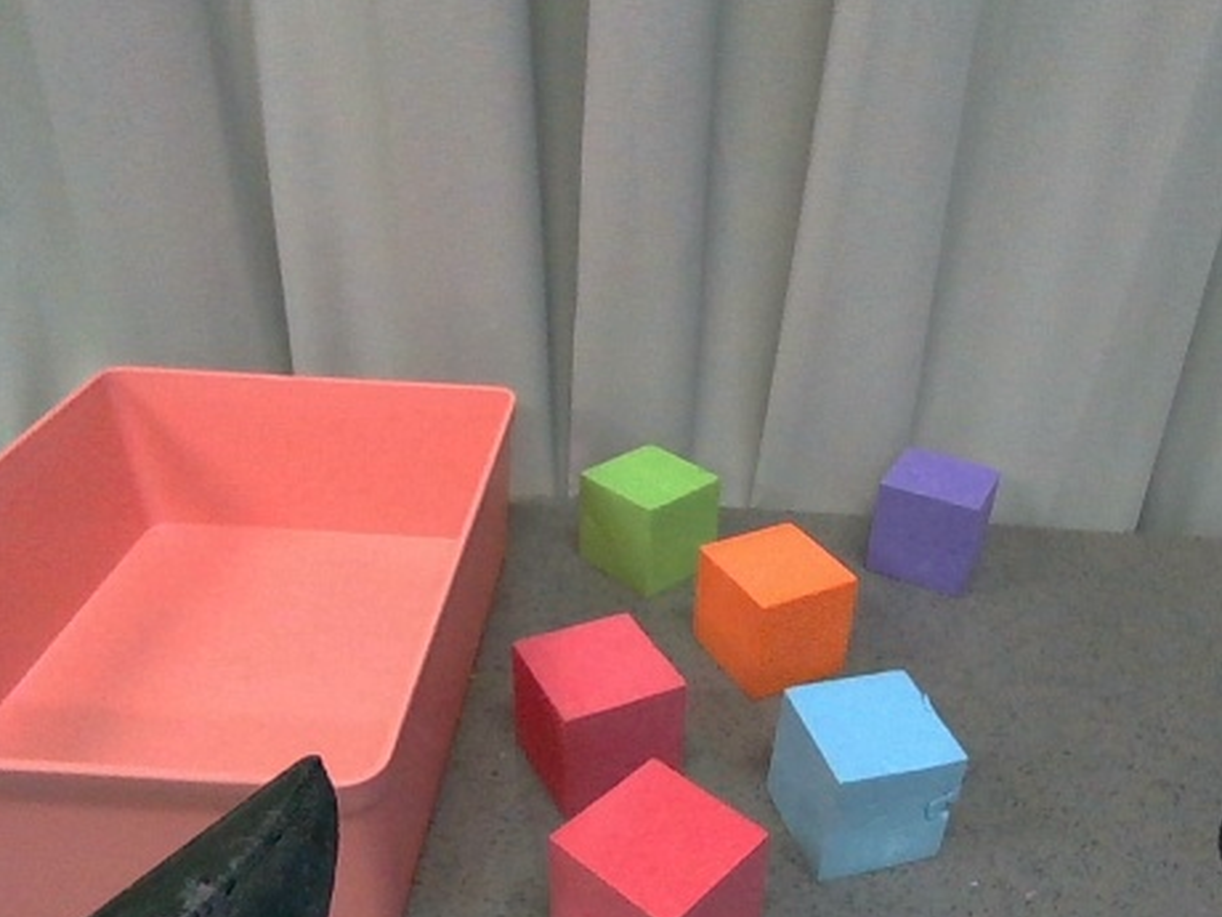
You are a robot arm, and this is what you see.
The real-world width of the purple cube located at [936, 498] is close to 6.4 cm.
